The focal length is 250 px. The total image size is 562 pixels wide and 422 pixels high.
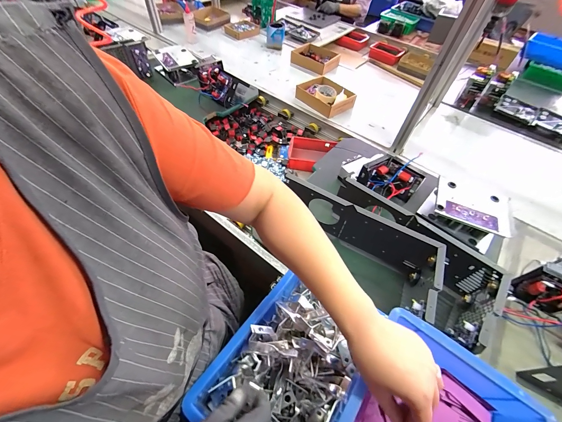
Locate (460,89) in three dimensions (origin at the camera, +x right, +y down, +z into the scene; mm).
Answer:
(866, -584, 1188)

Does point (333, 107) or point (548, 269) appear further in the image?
point (333, 107)

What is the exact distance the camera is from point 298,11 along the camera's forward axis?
5.896ft

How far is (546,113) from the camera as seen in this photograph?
1.094 meters

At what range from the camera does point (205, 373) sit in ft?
1.228

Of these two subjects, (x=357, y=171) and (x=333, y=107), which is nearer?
(x=357, y=171)

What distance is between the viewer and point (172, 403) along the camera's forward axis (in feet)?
0.946

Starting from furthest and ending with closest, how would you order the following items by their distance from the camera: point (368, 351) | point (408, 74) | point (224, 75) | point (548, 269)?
1. point (408, 74)
2. point (224, 75)
3. point (548, 269)
4. point (368, 351)

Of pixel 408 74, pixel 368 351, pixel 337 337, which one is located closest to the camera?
pixel 368 351

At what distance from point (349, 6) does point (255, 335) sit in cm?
225.9

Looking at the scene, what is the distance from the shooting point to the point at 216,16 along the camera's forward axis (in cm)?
153.2

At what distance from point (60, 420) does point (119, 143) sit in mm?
205

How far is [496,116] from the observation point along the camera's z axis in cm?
112.2

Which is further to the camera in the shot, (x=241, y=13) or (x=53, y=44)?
(x=241, y=13)

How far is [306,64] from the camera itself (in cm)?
128.9

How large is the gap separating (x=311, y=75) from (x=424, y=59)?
839 mm

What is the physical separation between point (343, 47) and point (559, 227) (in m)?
1.544

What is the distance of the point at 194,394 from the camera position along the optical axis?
0.358 metres

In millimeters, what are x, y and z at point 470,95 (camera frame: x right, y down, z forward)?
(892, -543, 1160)

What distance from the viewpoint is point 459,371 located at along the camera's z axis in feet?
1.097

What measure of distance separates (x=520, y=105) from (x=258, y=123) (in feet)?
3.854

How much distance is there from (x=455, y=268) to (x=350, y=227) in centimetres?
25.3

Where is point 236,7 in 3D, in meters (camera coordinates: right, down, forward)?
(-0.349, -1.612, 1.963)
